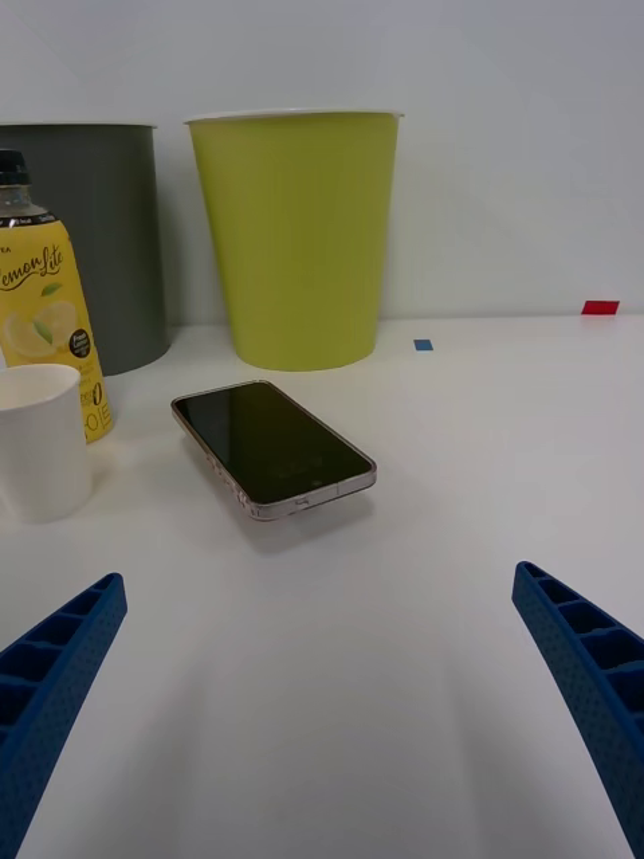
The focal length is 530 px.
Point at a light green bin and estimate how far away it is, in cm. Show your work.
Location: (298, 228)
Opposite edges: (293, 112), (293, 369)
Size in pixels = 369 − 112 = 257 px
True size ≈ 22.7 cm
Depth = focal length × true size ÷ size in pixels = 530 × 22.7 ÷ 257 = 46.8 cm
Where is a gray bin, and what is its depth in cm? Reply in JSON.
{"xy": [106, 192], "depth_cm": 47.1}
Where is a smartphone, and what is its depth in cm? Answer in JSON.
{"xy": [271, 454], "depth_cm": 31.5}
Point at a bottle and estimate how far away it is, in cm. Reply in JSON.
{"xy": [43, 305], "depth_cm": 35.6}
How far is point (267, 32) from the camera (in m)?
0.533
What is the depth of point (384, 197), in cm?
49.5
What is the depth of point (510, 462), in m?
0.374
